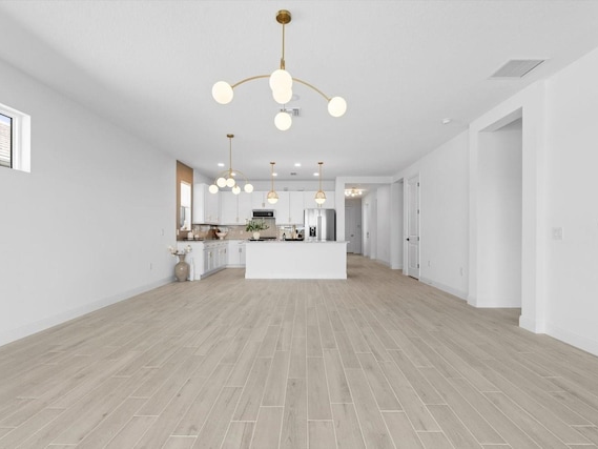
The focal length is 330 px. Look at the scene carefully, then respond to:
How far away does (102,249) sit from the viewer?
4786 mm

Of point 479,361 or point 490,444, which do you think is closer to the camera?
point 490,444

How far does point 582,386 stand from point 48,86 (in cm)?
580

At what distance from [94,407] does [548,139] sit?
4.78 meters

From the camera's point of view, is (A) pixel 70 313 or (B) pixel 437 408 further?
(A) pixel 70 313

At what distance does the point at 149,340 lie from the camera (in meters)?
3.35

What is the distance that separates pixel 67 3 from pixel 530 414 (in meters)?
4.12

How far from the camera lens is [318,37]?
2762 millimetres

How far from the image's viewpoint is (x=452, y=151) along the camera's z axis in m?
5.91

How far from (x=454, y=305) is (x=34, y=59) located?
590 cm

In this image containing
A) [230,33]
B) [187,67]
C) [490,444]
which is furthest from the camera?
[187,67]

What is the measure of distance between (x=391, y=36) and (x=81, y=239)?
4.34m

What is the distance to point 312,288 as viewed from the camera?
641 cm

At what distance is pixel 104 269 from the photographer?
4833 mm

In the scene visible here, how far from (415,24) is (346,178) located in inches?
285

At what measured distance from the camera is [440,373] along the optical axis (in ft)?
8.35

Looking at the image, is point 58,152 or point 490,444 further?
point 58,152

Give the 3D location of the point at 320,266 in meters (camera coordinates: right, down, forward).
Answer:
(0.50, 0.99, 7.77)

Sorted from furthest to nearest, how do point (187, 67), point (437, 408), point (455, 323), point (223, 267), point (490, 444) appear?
point (223, 267) > point (455, 323) > point (187, 67) > point (437, 408) > point (490, 444)

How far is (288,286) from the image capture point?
21.8ft

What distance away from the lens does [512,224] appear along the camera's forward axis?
486 cm

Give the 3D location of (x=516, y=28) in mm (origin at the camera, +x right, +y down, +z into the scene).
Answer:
(1762, -1582, 2651)

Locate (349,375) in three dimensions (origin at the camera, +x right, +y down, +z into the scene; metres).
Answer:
(0.39, 1.15, 2.51)
